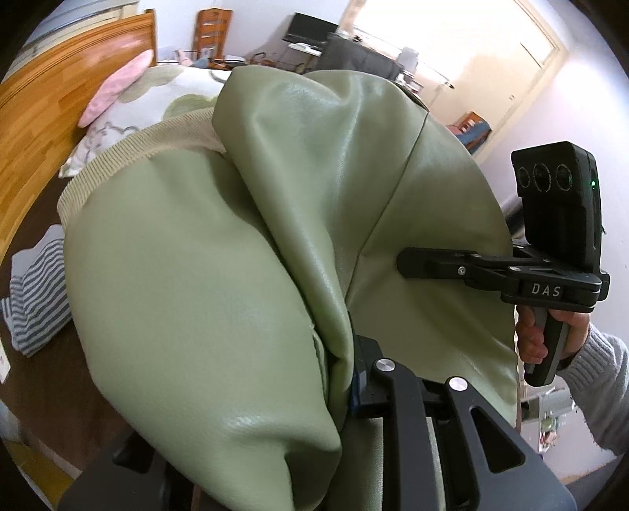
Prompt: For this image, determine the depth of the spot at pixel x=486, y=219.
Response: ~5.5 inches

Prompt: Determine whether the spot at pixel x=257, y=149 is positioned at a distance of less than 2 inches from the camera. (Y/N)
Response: N

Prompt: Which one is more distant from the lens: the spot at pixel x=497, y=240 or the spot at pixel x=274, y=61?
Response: the spot at pixel x=274, y=61

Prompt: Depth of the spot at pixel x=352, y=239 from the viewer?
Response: ~5.4 inches

